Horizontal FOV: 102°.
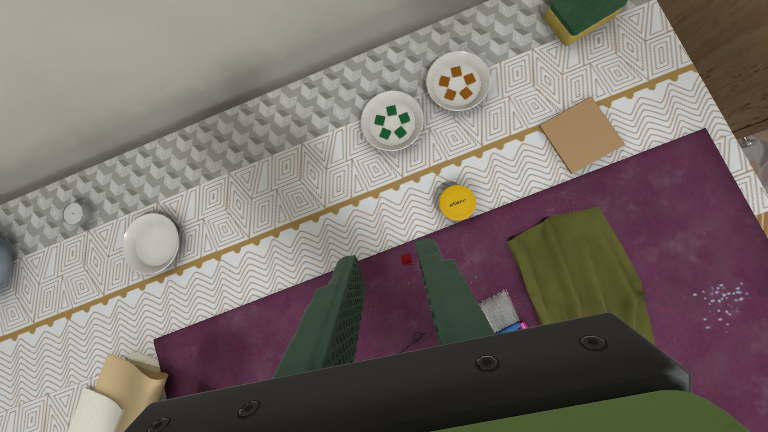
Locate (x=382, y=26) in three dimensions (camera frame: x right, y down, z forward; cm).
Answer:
(-0.3, -35.8, 59.0)

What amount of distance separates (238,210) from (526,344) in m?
0.532

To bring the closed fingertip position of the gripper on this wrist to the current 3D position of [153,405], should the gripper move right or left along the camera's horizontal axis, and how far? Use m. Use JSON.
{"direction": "left", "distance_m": 0.059}

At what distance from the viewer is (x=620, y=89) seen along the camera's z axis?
482mm

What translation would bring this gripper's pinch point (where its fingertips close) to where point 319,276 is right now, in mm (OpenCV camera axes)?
(-105, 66, 308)

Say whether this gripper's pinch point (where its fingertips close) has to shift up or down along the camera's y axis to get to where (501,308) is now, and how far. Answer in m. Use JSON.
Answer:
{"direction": "down", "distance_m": 0.104}

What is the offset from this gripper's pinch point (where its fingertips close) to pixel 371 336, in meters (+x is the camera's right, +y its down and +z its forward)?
(-0.022, 0.153, 0.290)

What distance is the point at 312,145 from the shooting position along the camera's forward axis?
0.520 metres

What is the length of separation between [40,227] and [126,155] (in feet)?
0.653

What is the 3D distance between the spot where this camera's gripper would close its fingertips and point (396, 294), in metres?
0.308

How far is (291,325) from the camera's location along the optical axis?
0.487m

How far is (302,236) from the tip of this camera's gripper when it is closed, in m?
0.348

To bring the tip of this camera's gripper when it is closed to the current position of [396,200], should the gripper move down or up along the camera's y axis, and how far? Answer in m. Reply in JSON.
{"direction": "up", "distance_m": 0.054}

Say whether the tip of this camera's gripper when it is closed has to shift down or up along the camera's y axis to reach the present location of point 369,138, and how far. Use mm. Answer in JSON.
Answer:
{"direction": "up", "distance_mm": 153}

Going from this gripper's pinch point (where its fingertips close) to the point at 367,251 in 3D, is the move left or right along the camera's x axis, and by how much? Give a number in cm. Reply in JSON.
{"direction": "left", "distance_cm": 3.0}

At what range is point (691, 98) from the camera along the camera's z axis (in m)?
0.470

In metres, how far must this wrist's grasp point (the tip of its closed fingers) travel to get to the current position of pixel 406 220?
0.310

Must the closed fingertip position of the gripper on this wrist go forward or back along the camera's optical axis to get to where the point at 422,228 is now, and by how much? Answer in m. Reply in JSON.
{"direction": "forward", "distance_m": 0.304}

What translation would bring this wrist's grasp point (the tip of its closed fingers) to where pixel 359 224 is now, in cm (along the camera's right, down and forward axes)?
(-4.3, -1.6, 31.4)

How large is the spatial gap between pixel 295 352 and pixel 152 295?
55.6 centimetres
